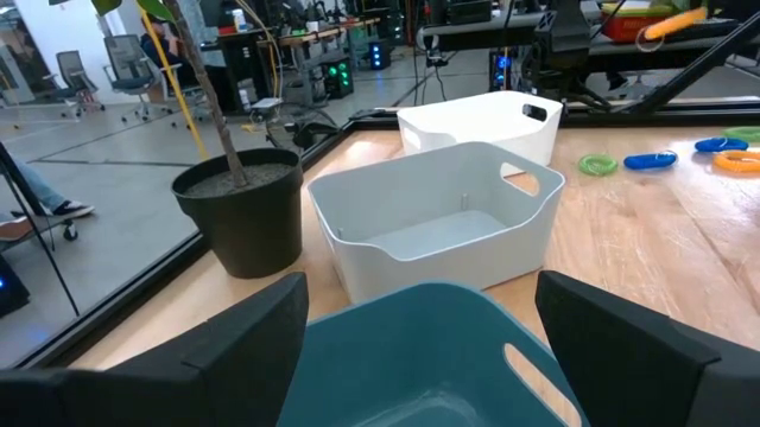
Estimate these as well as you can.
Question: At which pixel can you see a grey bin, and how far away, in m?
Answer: 434,225, 0.42 m

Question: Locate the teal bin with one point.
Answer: 439,355

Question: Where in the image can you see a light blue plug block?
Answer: can't see any light blue plug block

